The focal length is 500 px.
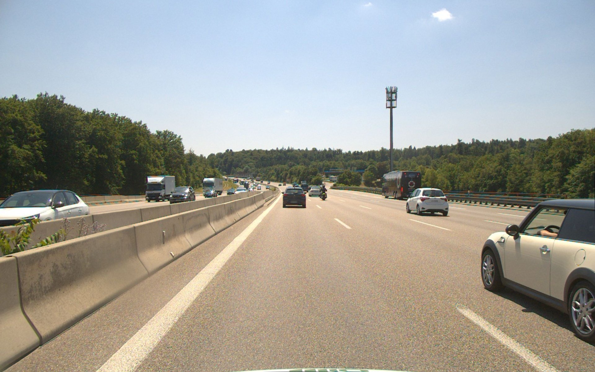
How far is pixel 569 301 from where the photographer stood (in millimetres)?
5565

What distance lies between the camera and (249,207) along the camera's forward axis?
90.4 feet

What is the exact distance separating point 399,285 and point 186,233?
591 cm

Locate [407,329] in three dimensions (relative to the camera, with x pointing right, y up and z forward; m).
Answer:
(1.13, -1.51, 5.42)

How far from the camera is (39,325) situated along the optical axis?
4.75 meters

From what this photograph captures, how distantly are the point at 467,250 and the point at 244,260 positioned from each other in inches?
222

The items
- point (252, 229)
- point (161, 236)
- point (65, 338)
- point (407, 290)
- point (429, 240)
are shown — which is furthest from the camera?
point (252, 229)

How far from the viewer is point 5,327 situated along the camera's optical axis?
14.1 feet

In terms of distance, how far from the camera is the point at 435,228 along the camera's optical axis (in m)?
18.6

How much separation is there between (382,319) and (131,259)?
13.4 ft

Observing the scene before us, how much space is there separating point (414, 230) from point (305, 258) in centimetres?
831

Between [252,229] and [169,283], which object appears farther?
[252,229]

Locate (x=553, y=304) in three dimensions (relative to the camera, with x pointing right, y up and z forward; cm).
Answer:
(297, -137, 592)

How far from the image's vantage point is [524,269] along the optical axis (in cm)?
656

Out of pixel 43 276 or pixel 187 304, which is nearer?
pixel 43 276

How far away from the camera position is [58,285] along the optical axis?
542 centimetres

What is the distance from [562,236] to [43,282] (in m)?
5.50

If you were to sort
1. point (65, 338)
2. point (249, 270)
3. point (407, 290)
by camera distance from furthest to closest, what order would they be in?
point (249, 270) → point (407, 290) → point (65, 338)

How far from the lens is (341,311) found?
616cm

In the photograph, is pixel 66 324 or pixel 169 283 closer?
pixel 66 324

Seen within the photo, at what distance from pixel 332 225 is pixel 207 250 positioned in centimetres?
828

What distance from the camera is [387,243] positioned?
44.4 feet

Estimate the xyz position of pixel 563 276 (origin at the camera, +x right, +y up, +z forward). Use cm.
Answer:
(295, -101, 565)
